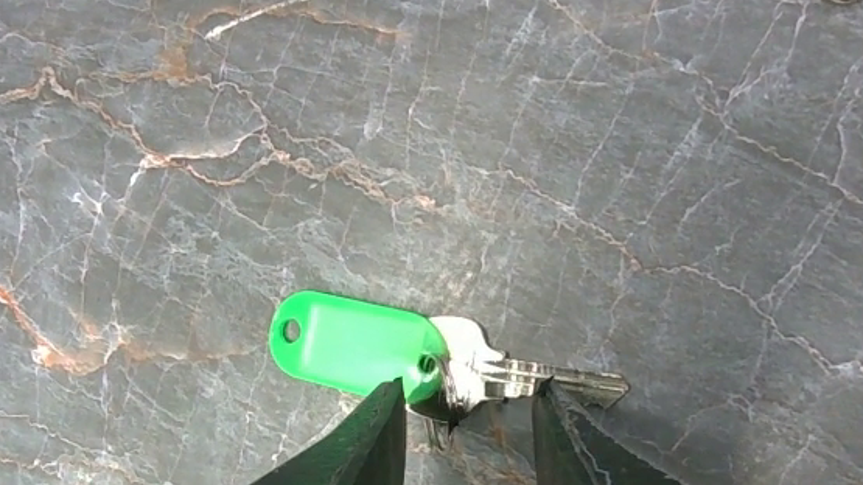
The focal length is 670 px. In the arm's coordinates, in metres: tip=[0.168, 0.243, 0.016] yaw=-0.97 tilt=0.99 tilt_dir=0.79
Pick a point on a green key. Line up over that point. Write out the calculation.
Green key: at (349, 344)
Where the gripper would land: (477, 393)
Error right in the picture ≈ -0.032 m
Error up in the picture ≈ 0.012 m
Picture right, in the arm's axes = (cos(yaw), sin(yaw)) = (cos(-0.97), sin(-0.97)) = (0.565, -0.825)
Picture up, in the arm's axes = (-sin(yaw), cos(yaw)) = (0.825, 0.565)
Move = error right × picture right + error up × picture up = -0.032 × (0.565, -0.825) + 0.012 × (0.825, 0.565) = (-0.008, 0.033) m
New position = tip + move = (0.168, 0.243) + (-0.008, 0.033) = (0.160, 0.276) m
Distance to move = √((-0.008)² + 0.033²) = 0.034 m
Already lined up (within 0.02 m)? 0.034 ≥ 0.02, so no
